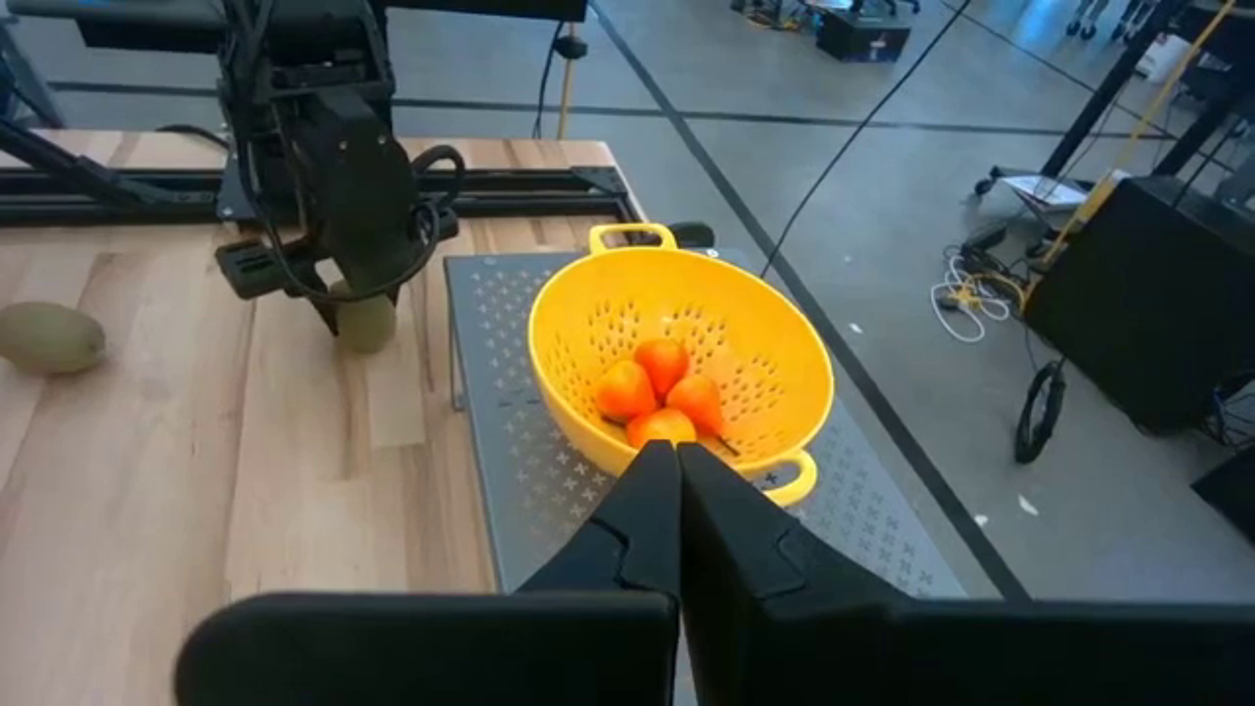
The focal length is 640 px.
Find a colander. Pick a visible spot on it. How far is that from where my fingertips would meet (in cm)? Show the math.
Where the fingertips would meet: at (683, 464), depth: about 10.9 cm
Colander: at (634, 295), depth: about 37.5 cm
Forward = object depth - fingertip depth = 37.5 - 10.9 = 26.6 cm
Right of the fingertips: about -0.3 cm
Down from the fingertips: about -5.4 cm
Straight-line distance = sqrt(forward^2 + right^2 + down^2) = sqrt(26.6^2 + (-0.3)^2 + (-5.4)^2) = 27.1 cm
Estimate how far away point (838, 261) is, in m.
2.412
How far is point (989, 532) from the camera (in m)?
1.625
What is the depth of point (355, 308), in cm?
53.8
